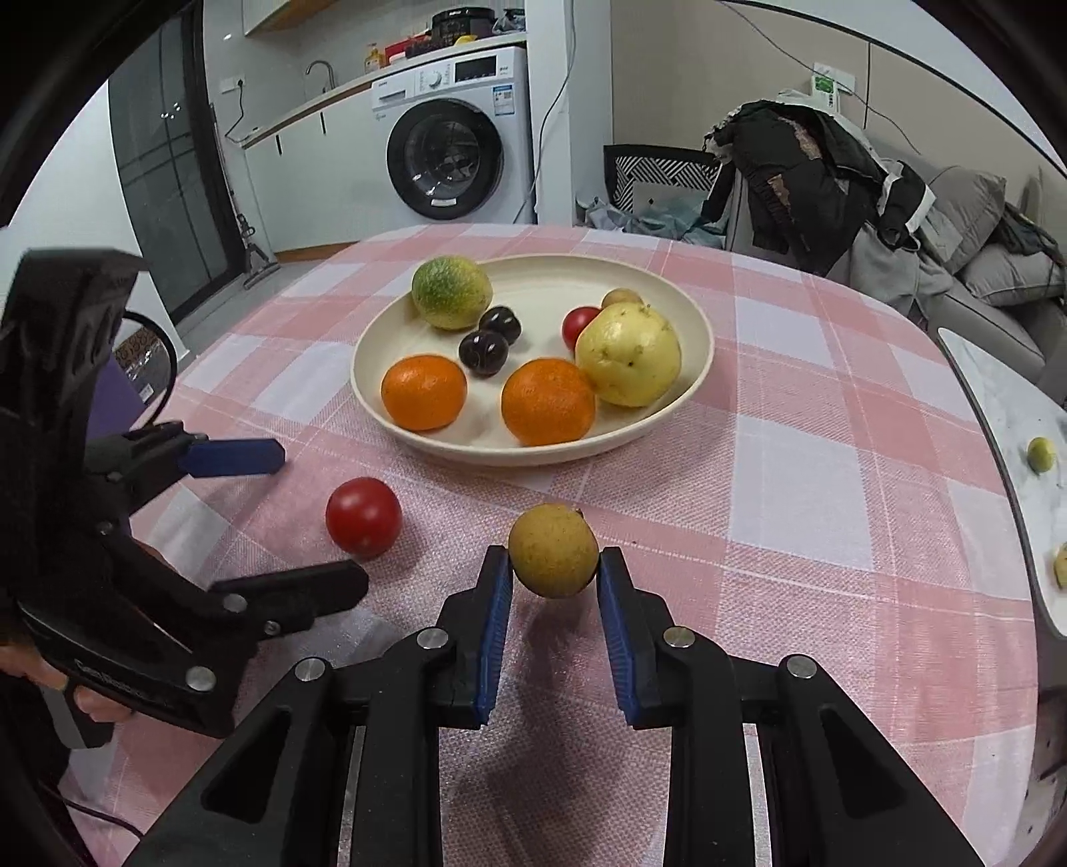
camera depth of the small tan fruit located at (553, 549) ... 4 in
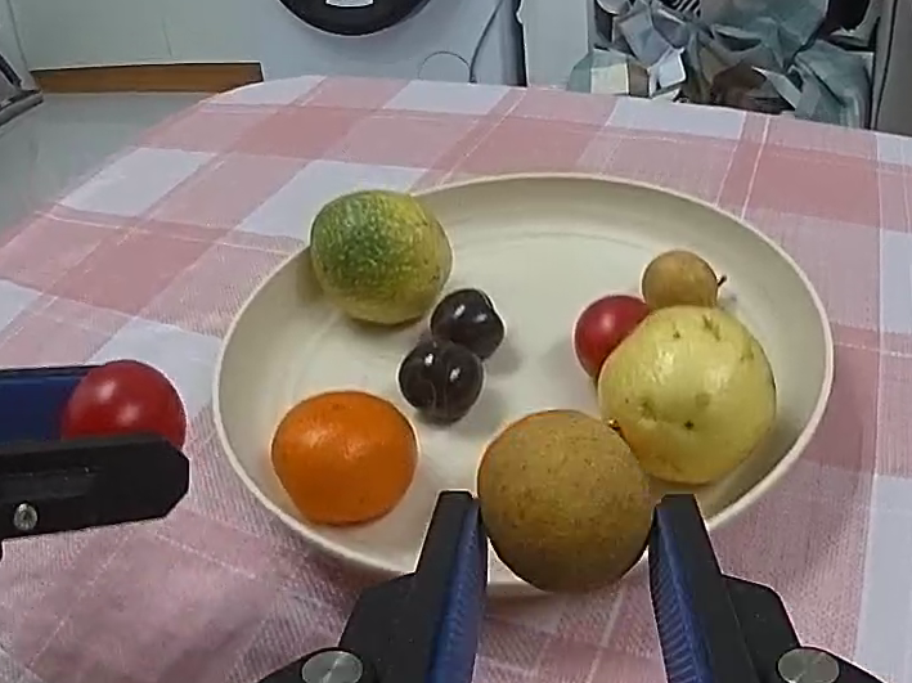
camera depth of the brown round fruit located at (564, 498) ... 4 in
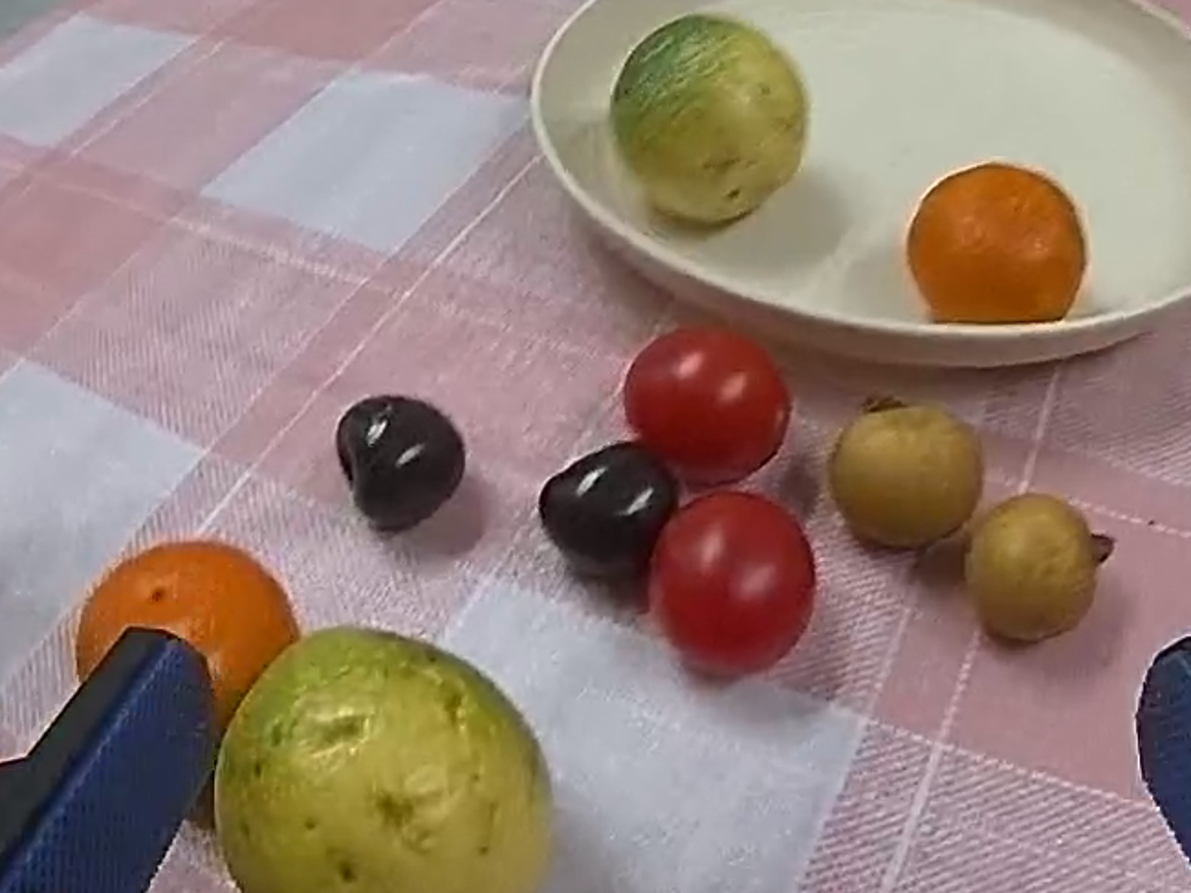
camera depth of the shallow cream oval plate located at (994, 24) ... 13 in
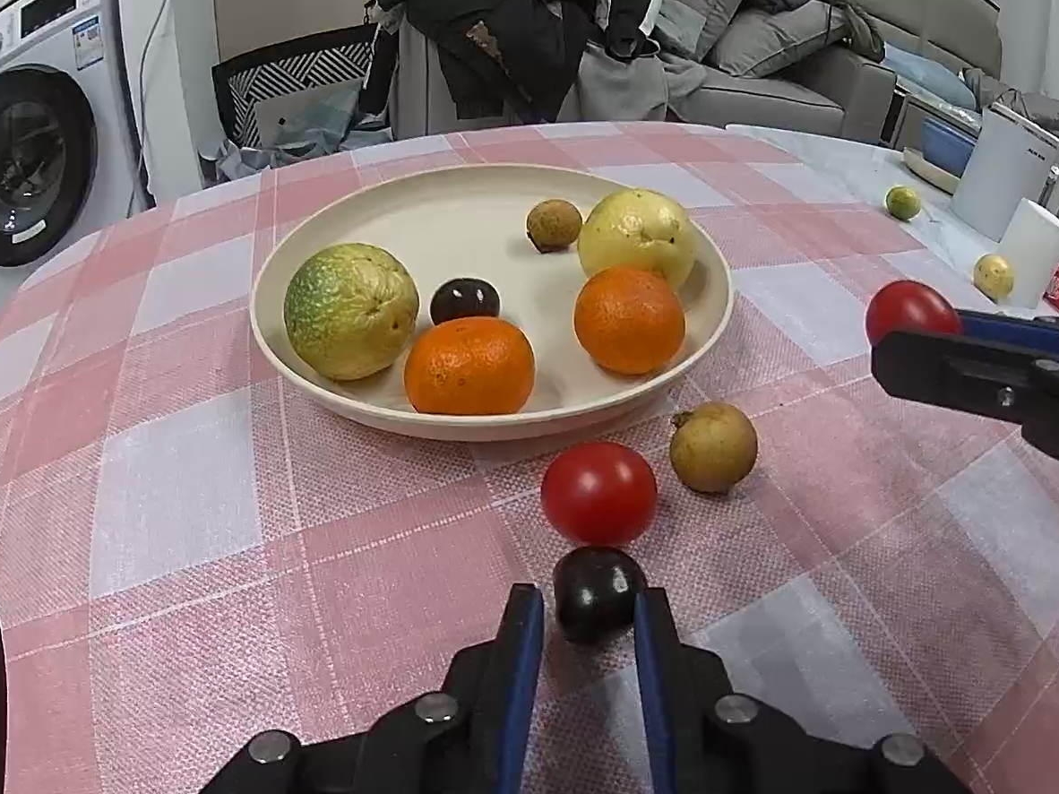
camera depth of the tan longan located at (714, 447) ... 6 in
